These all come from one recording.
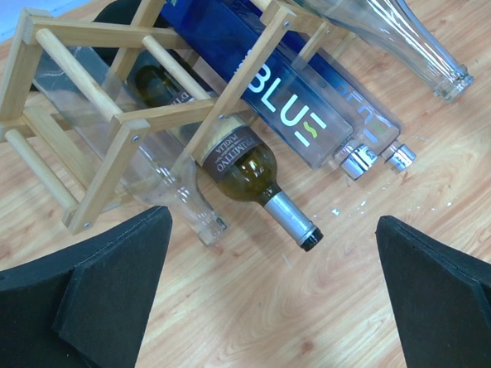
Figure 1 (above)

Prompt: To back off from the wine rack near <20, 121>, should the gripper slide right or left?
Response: right

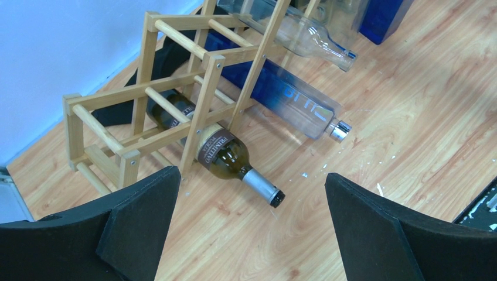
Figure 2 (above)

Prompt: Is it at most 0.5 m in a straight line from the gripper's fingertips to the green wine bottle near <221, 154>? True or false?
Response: true

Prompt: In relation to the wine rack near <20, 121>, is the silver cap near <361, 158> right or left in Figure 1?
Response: right

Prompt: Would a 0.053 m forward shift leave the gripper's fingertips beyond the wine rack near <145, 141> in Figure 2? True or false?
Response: false

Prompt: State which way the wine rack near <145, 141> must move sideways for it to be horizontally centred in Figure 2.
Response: right

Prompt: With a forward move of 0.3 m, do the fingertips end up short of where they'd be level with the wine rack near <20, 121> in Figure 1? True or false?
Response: false

